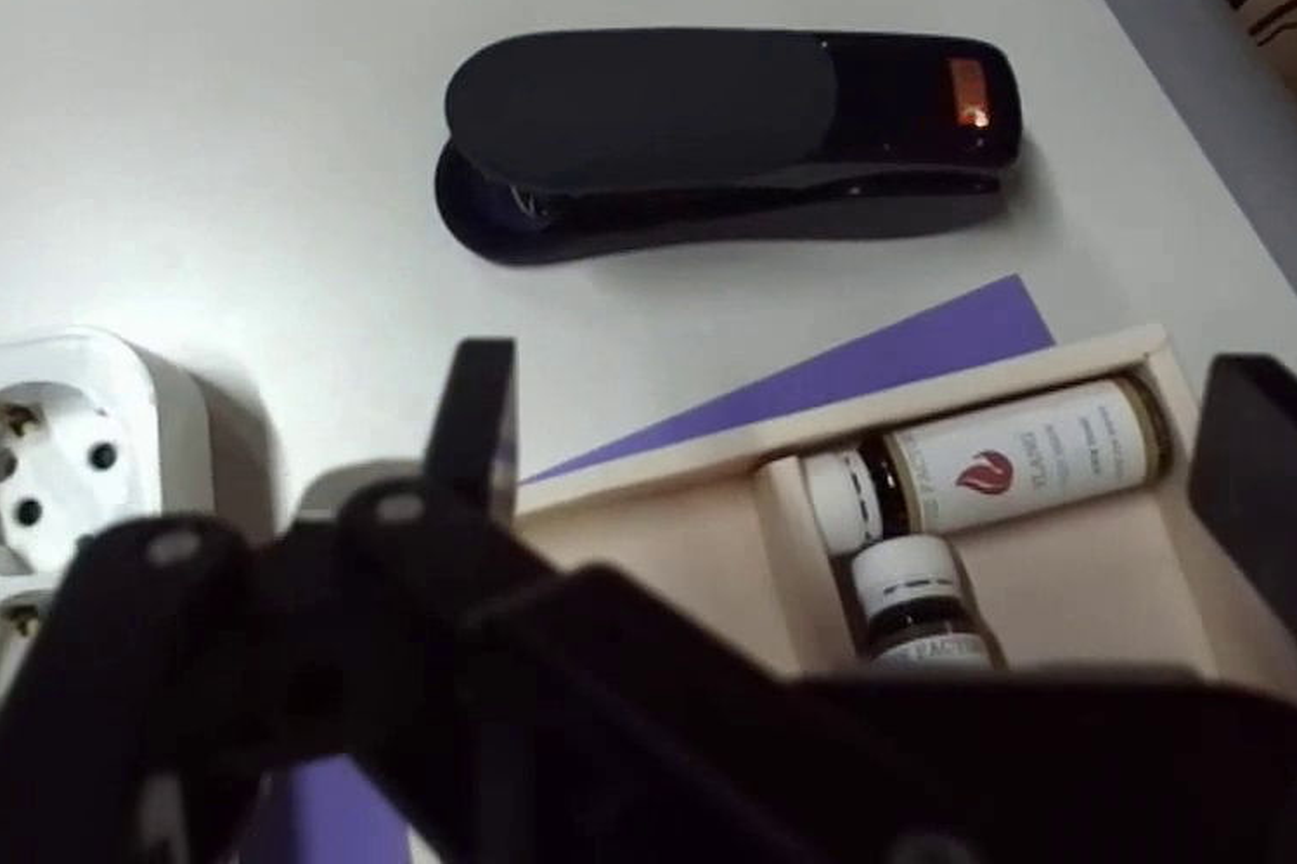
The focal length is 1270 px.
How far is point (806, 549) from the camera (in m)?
0.269
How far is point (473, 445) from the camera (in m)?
0.129
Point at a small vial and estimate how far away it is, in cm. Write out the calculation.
Location: (977, 468)
Edge pixels: (813, 508), (1162, 423)
Size in pixels = √((1162 − 813)² + (508 − 423)²) = 359 px
Real size ≈ 7.7 cm
Distance = focal length × real size / size in pixels = 1270 × 7.7 / 359 = 27.2 cm
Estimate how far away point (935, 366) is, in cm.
30.4
